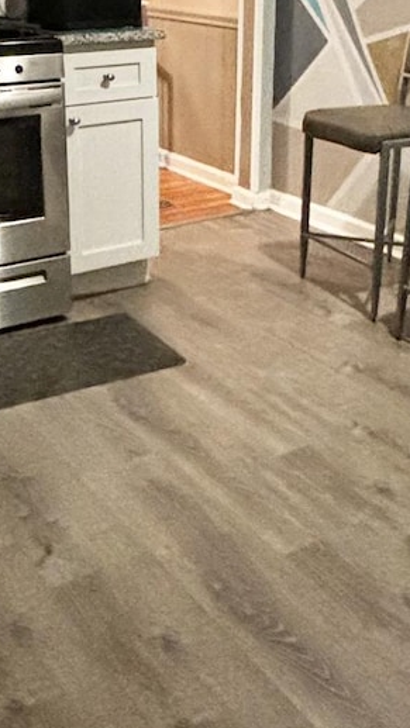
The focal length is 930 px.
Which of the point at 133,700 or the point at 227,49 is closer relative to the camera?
the point at 133,700

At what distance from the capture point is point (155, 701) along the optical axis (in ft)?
5.39

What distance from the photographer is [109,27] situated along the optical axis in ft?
9.72

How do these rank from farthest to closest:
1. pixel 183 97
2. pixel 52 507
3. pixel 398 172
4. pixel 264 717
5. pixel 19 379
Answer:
pixel 183 97 → pixel 398 172 → pixel 19 379 → pixel 52 507 → pixel 264 717

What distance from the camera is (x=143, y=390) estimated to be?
2.63 metres

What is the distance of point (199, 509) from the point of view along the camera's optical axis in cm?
213

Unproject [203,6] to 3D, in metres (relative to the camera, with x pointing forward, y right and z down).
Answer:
(4.31, 0.00, -1.74)

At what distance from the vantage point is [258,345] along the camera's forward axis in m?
2.91

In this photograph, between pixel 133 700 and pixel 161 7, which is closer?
pixel 133 700

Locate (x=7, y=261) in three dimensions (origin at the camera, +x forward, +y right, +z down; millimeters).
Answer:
(2888, -622, -326)

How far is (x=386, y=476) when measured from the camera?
226 cm

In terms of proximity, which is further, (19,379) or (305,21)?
(305,21)

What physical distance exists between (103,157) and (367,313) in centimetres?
103

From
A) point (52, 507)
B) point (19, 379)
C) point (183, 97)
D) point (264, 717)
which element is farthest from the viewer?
point (183, 97)

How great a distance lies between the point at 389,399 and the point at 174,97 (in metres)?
2.66

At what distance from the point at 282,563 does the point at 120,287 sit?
1601 mm

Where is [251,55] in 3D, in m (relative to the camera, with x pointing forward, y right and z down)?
(3.96, 0.21, -1.36)

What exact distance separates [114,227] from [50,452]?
1.06 metres

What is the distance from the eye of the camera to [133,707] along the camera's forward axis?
1630mm

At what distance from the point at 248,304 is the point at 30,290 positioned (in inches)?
29.8

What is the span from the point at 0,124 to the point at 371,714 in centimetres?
191

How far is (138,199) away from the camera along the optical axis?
10.4 ft

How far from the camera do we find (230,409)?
2542 millimetres
